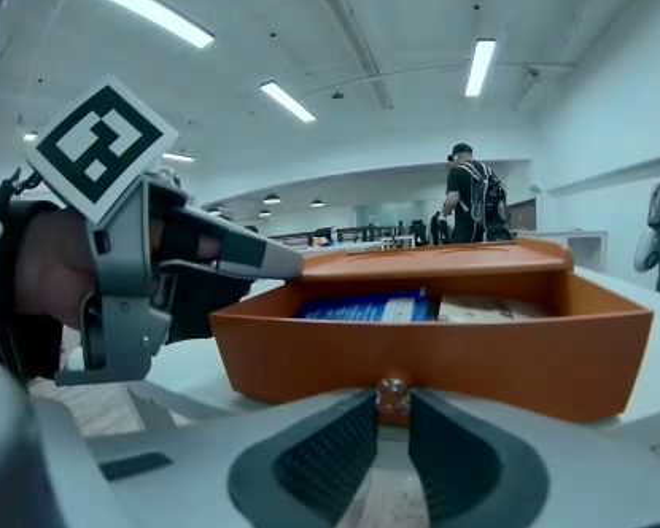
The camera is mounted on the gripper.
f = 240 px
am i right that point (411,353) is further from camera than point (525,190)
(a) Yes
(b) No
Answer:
b
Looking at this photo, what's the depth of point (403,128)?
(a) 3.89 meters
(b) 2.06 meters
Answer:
a
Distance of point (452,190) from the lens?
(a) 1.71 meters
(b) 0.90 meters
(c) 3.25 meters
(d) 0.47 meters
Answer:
a
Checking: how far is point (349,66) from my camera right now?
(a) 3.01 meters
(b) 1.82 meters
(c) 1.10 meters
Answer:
a
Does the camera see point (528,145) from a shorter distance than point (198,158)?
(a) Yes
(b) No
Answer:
a
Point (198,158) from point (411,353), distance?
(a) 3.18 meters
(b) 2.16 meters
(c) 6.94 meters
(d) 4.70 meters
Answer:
c
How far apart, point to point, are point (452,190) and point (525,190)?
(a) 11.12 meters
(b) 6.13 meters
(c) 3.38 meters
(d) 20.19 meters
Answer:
c
